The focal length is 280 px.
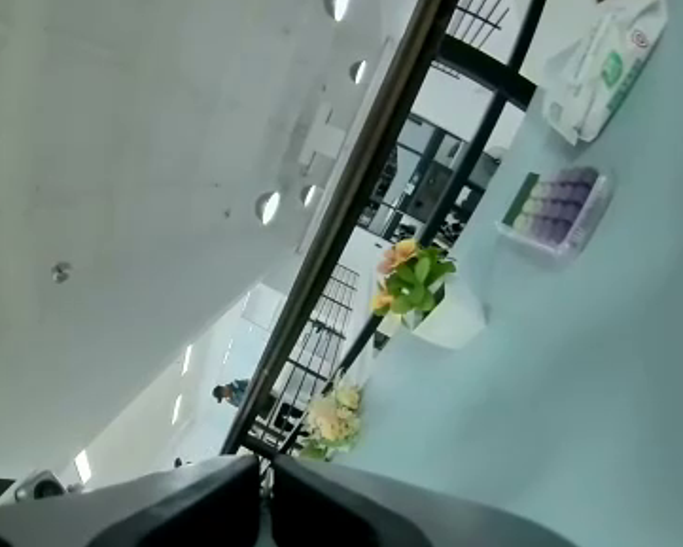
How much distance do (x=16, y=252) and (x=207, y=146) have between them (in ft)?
9.172

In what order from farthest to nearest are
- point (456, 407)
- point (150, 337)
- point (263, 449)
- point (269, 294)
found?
point (269, 294)
point (150, 337)
point (263, 449)
point (456, 407)

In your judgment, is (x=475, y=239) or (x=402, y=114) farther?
(x=402, y=114)

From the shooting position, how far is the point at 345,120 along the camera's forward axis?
19.387ft

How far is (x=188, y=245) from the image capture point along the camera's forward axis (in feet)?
12.785

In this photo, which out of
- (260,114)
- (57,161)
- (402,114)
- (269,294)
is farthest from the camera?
(269,294)

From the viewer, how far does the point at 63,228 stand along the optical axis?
191.0cm

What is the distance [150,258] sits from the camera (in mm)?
3169

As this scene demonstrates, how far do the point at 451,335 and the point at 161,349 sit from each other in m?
3.970

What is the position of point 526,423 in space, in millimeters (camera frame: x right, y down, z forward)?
(152, 109, 197)

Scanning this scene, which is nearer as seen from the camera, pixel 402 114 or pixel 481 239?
pixel 481 239

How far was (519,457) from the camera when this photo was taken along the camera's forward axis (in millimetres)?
182

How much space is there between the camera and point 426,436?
0.306 m

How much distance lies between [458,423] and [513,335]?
103 mm

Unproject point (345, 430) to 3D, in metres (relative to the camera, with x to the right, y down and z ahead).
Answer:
(0.017, 0.292, 0.493)

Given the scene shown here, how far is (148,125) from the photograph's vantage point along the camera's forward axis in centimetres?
257.9

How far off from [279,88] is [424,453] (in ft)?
18.305

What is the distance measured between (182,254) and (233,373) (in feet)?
10.247

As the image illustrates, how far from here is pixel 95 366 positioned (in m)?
2.320

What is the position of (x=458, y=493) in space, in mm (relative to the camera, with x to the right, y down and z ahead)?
(114, 185, 208)

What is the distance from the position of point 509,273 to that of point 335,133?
6.390m

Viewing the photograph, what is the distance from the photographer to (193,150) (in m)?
3.415

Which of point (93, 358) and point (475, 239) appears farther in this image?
point (93, 358)
